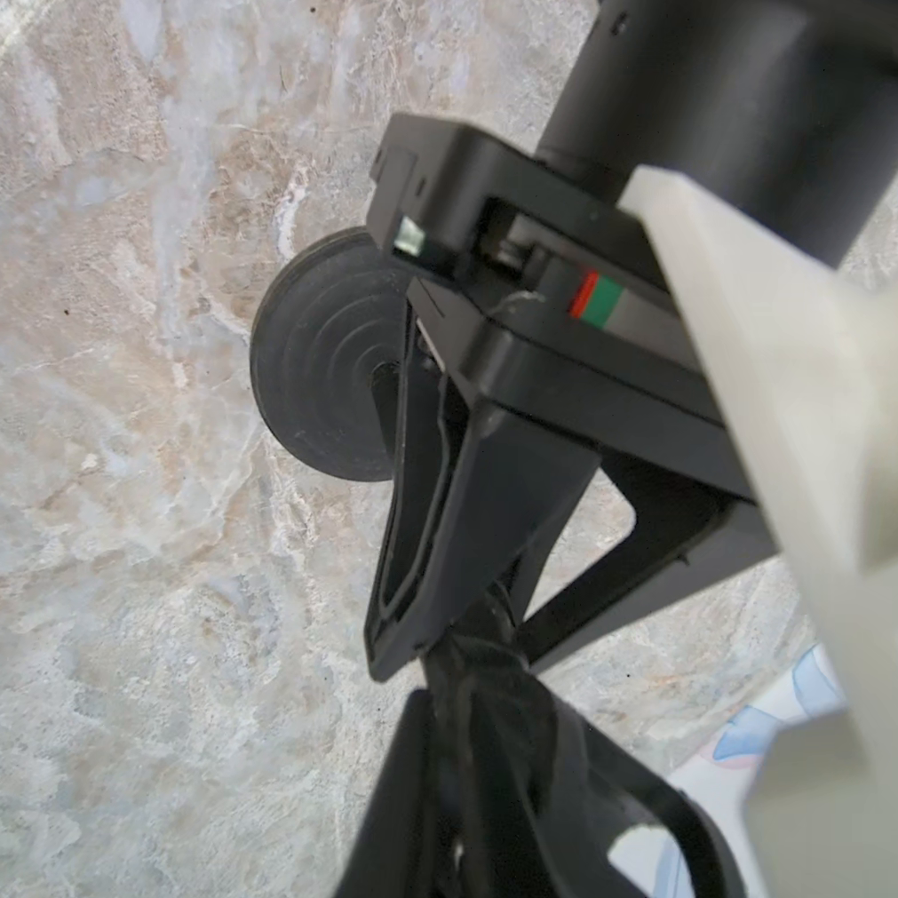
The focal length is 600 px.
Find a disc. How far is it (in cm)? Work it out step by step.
Pixel: (330, 315)
Opposite edges: (316, 468), (337, 231)
Size in the image = sqrt((337 - 316)**2 + (468 - 231)**2) = 238 px
True size ~ 10.4 cm
Depth = focal length * true size / size in the image = 600 * 10.4 / 238 = 26.2 cm
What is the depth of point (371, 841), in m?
0.063
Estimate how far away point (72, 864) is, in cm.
37.6
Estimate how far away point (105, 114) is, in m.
0.212
